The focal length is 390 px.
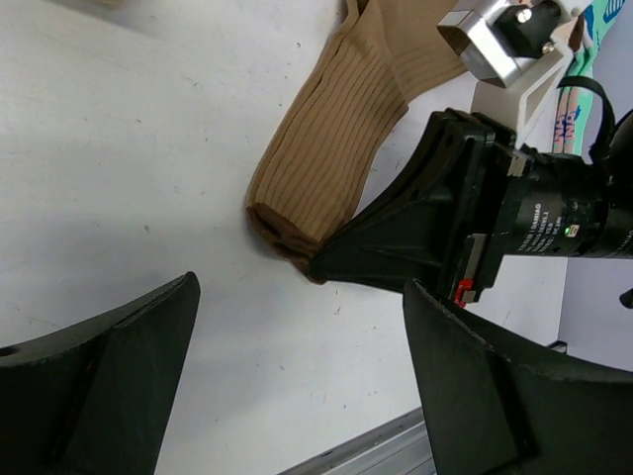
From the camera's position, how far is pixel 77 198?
6.61 inches

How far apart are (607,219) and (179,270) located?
228mm

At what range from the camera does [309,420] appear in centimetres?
27.6

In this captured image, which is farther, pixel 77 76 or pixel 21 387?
pixel 77 76

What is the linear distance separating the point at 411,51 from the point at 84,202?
9.91 inches

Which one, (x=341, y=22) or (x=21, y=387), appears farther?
(x=341, y=22)

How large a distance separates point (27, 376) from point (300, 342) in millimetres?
210

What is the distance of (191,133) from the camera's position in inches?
7.79

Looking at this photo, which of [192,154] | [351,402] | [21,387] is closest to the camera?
[21,387]

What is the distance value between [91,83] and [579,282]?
2.464ft

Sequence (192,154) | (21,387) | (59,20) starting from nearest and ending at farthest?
(21,387)
(59,20)
(192,154)

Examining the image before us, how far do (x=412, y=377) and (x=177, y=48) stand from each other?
323 millimetres

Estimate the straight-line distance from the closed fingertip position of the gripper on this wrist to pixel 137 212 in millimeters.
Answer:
92

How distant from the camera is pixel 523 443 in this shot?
64 millimetres

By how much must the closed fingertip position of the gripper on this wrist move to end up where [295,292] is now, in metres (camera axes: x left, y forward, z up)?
(0.007, 0.106, -0.017)

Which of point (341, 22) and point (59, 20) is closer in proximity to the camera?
point (59, 20)

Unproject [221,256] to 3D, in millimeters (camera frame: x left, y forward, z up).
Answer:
(53, 217, -9)

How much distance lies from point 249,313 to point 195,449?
0.270 feet

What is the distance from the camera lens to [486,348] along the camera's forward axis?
0.081 m

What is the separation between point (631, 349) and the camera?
0.608 m

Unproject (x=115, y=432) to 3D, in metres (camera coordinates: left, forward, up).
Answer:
(0.047, 0.089, -0.045)

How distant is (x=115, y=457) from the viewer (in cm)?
9.0

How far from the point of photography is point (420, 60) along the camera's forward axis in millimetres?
303

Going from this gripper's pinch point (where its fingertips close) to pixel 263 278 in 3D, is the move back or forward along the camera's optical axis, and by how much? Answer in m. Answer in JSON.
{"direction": "forward", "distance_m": 0.089}

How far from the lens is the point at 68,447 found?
7.4 centimetres

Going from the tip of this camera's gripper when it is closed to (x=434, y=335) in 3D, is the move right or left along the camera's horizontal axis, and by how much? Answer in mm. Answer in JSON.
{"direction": "right", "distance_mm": 40}

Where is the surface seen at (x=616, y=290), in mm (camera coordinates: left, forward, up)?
(-488, 619, -82)
